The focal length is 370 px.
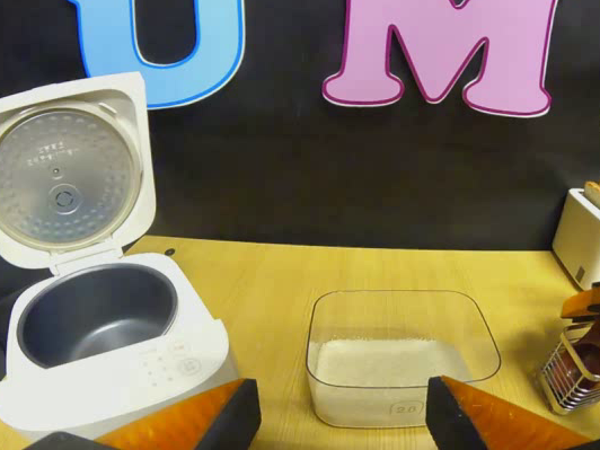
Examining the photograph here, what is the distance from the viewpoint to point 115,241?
0.447 metres

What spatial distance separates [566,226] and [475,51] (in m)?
0.434

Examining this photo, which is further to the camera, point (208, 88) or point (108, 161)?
point (208, 88)

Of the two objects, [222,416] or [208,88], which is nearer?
[222,416]

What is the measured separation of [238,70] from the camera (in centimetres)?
48.2

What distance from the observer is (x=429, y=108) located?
0.489 metres

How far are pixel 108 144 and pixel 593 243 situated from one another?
2.531ft

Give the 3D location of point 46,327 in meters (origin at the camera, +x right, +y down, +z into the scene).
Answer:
(-0.317, 0.140, 0.349)

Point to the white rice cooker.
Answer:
(109,350)

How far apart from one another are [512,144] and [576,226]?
0.235m

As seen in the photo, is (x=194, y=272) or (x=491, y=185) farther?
(x=194, y=272)

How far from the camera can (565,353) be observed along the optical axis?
32.6cm

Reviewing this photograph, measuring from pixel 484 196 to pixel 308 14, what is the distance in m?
0.456

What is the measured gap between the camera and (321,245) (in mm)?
723

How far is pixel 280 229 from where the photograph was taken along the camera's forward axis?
2.311 feet

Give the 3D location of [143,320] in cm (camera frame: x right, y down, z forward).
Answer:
(-21.8, 14.7, 45.1)

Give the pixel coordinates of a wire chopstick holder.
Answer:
(581, 370)

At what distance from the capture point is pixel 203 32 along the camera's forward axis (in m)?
0.440

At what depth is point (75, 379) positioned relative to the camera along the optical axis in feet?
0.673
